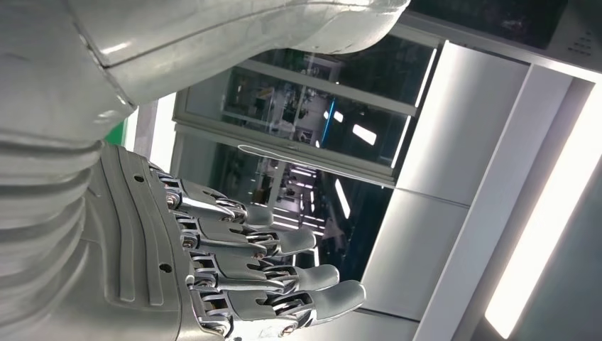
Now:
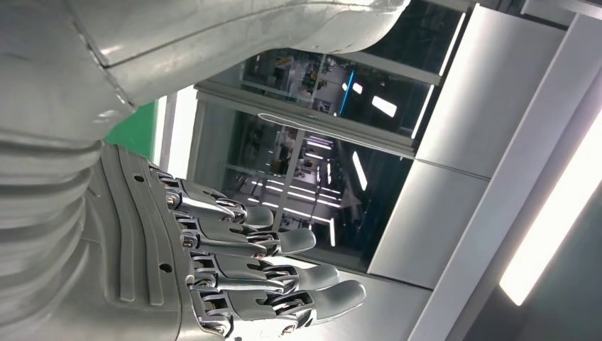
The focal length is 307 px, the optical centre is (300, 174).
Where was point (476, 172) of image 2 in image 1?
[455, 200]
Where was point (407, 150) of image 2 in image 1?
[387, 180]
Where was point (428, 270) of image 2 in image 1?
[413, 301]
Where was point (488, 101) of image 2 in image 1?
[463, 131]
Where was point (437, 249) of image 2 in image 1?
[422, 278]
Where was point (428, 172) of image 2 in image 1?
[409, 201]
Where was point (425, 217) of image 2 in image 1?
[408, 245]
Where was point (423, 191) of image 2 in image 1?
[405, 220]
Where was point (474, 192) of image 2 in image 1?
[455, 219]
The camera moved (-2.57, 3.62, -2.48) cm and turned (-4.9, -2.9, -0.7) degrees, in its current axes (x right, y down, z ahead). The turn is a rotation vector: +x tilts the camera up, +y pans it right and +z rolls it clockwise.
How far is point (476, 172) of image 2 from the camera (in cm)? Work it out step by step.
Match in image 1: (455, 200)
Lens distortion: small
With the camera's turn undone = (455, 200) rotated by (4.9, 2.9, 0.7) degrees = (474, 176)
Parallax in y = 176 - 172 = 4 px, too small to triangulate
Depth by eye ≈ 255.9 cm
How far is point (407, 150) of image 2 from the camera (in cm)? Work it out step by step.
Match in image 1: (387, 180)
Lens distortion: small
With the camera's turn undone = (387, 180) rotated by (4.9, 2.9, 0.7) degrees = (404, 155)
Parallax in y = 155 - 150 = 5 px, too small to triangulate
Depth by eye ≈ 262.2 cm
